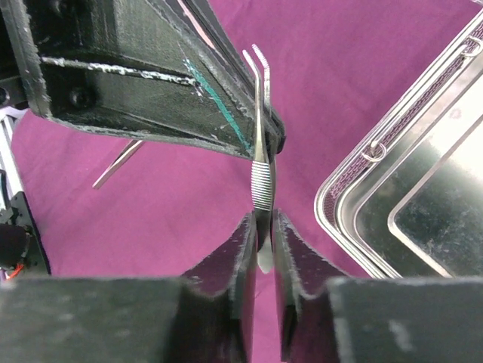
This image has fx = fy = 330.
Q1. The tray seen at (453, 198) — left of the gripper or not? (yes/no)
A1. no

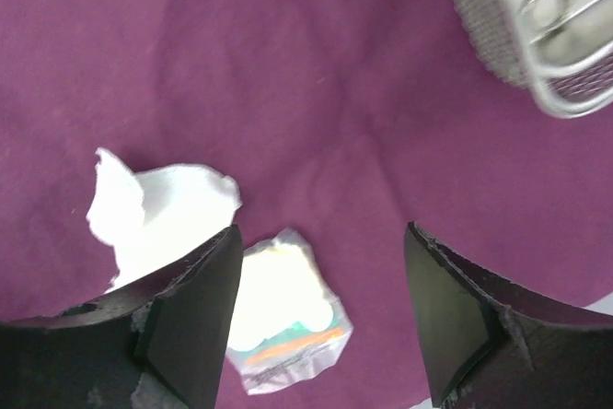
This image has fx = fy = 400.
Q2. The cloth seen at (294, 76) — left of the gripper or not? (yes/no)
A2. yes

